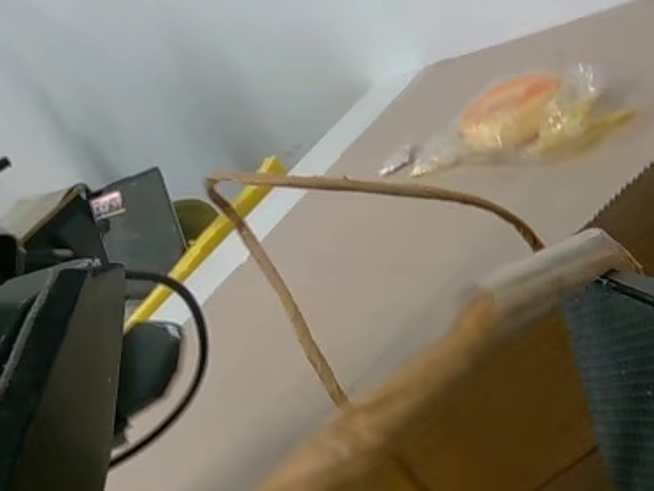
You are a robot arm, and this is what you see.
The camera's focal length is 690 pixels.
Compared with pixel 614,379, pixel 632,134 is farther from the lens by 40.3 cm.
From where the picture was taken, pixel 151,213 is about 93.1 cm away.
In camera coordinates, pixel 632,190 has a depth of 21.8 cm.
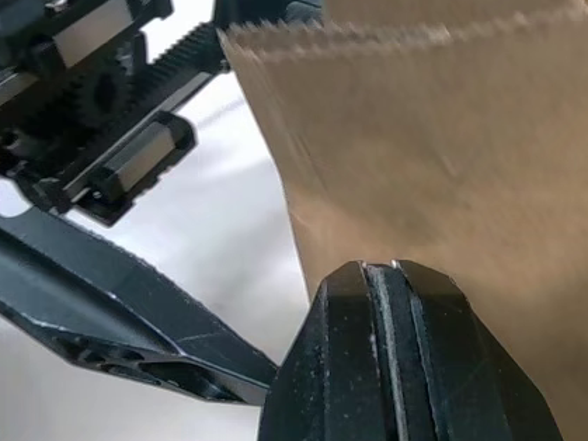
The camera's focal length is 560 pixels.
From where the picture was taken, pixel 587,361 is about 7.8 cm away.
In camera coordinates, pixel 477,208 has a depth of 8.0 cm.
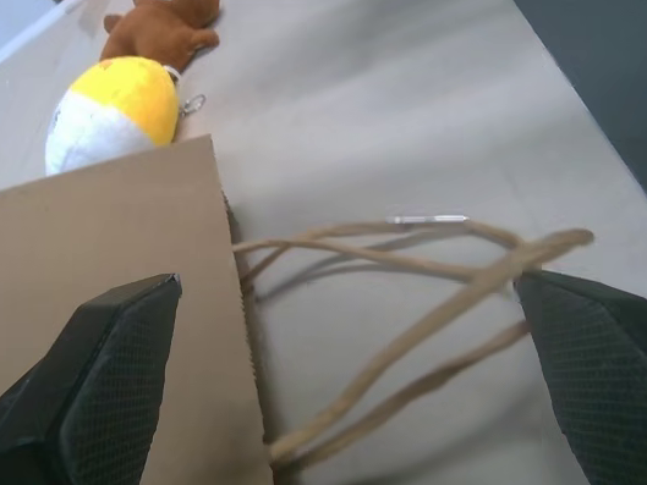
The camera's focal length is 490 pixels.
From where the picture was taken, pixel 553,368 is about 8.9 cm away.
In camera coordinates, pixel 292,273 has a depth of 18.1 cm.
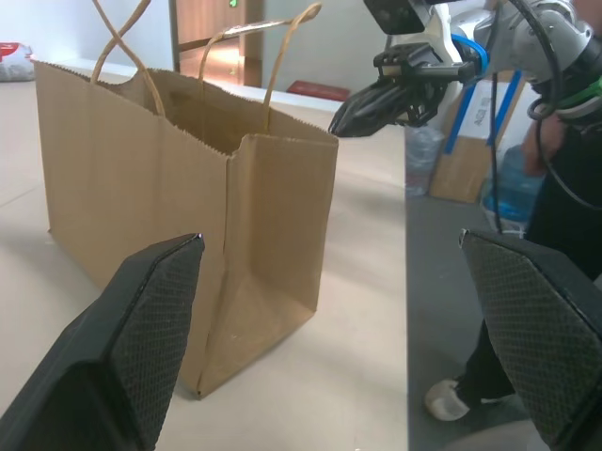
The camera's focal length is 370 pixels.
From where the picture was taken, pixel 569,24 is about 30.5 cm away.
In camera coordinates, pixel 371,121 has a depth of 29.6 cm.
